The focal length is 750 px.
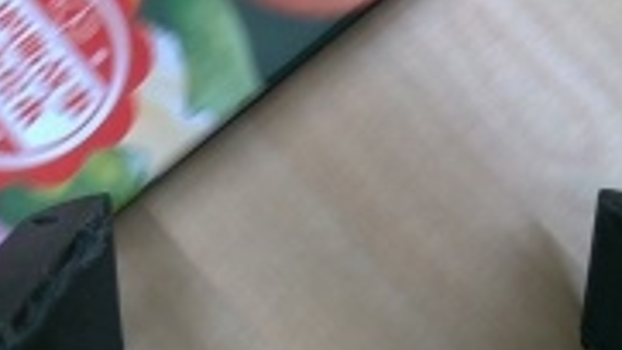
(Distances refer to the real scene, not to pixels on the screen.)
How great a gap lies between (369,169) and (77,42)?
0.158 feet

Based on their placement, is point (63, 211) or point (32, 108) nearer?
point (63, 211)

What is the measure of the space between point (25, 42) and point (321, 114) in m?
0.046

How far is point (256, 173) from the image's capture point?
0.110 m

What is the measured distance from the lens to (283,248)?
10.8cm

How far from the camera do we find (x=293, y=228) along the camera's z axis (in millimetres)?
109

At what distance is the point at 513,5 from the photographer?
4.65 inches

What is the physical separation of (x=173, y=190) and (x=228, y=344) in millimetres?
24

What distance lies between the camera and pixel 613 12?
11.8 centimetres

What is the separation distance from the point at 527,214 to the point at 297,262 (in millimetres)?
34

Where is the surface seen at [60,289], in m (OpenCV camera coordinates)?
(-0.024, 0.011, 0.070)

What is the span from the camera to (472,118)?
0.113 meters

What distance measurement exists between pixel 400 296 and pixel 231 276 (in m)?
0.024

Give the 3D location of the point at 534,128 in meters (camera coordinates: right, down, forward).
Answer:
(0.033, -0.007, 0.113)

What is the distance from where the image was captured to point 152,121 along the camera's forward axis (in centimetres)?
11.0

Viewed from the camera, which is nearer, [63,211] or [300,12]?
[63,211]

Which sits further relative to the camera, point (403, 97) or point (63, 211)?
point (403, 97)

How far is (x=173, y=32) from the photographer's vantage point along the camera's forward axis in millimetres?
113

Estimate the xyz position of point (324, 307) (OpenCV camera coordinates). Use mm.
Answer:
(2, 19, 106)

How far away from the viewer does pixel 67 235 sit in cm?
7.9
